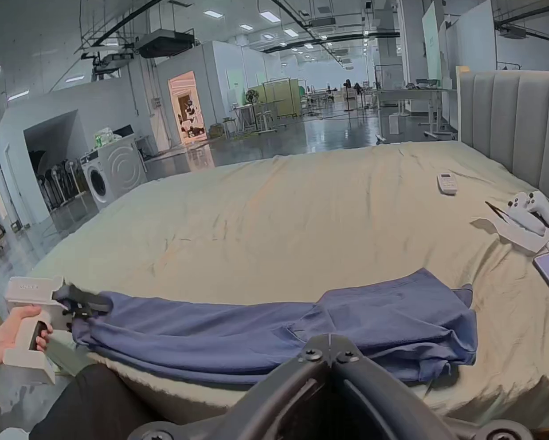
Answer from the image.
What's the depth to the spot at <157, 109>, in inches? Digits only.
275.7
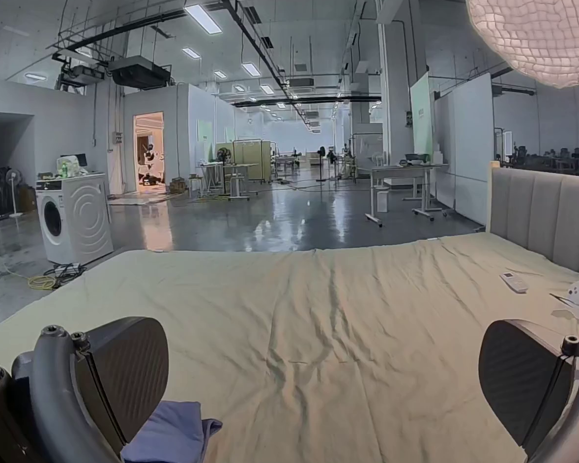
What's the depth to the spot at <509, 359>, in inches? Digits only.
2.6
